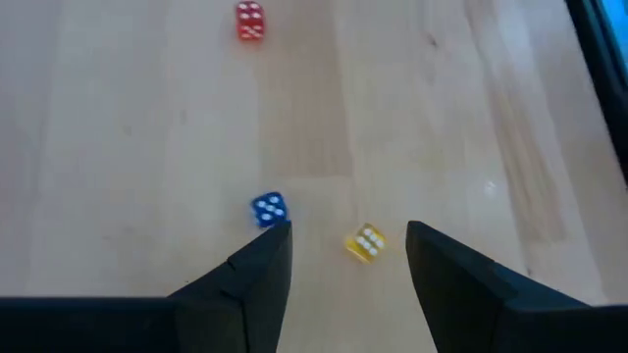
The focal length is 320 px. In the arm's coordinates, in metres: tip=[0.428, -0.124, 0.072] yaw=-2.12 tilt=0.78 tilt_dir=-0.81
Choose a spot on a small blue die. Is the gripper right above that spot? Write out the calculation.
Small blue die: pixel (267, 208)
Where the gripper would land: (311, 259)
Error right in the picture ≈ -0.025 m
Error up in the picture ≈ 0.019 m
Picture right, in the arm's axes = (cos(yaw), sin(yaw)) = (cos(-2.12), sin(-2.12)) = (-0.522, -0.853)
Picture up, in the arm's axes = (-sin(yaw), cos(yaw)) = (0.853, -0.522)
Move = error right × picture right + error up × picture up = -0.025 × (-0.522, -0.853) + 0.019 × (0.853, -0.522) = (0.029, 0.011) m
Target = tip + move = (0.428, -0.124) + (0.029, 0.011) = (0.457, -0.113) m
Length of the move = √(0.029² + 0.011²) = 0.031 m
Lined up (within 0.02 m)? 0.031 ≥ 0.02, so no
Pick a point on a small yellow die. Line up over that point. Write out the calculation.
Small yellow die: pixel (365, 241)
Where the gripper would land: (311, 259)
Error right in the picture ≈ 0.024 m
Error up in the picture ≈ 0.007 m
Picture right, in the arm's axes = (cos(yaw), sin(yaw)) = (cos(-2.12), sin(-2.12)) = (-0.522, -0.853)
Picture up, in the arm's axes = (-sin(yaw), cos(yaw)) = (0.853, -0.522)
Move = error right × picture right + error up × picture up = 0.024 × (-0.522, -0.853) + 0.007 × (0.853, -0.522) = (-0.007, -0.024) m
Target = tip + move = (0.428, -0.124) + (-0.007, -0.024) = (0.421, -0.148) m
Length of the move = √((-0.007)² + (-0.024)²) = 0.025 m
Lined up already (within 0.02 m)? 0.025 ≥ 0.02, so no
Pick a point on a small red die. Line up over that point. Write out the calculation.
Small red die: pixel (250, 21)
Where the gripper would land: (311, 259)
Error right in the picture ≈ -0.041 m
Error up in the picture ≈ 0.130 m
Picture right, in the arm's axes = (cos(yaw), sin(yaw)) = (cos(-2.12), sin(-2.12)) = (-0.522, -0.853)
Picture up, in the arm's axes = (-sin(yaw), cos(yaw)) = (0.853, -0.522)
Move = error right × picture right + error up × picture up = -0.041 × (-0.522, -0.853) + 0.130 × (0.853, -0.522) = (0.132, -0.033) m
Target = tip + move = (0.428, -0.124) + (0.132, -0.033) = (0.560, -0.157) m
Length of the move = √(0.132² + (-0.033)²) = 0.136 m
Lined up already (within 0.02 m)? 0.136 ≥ 0.02, so no
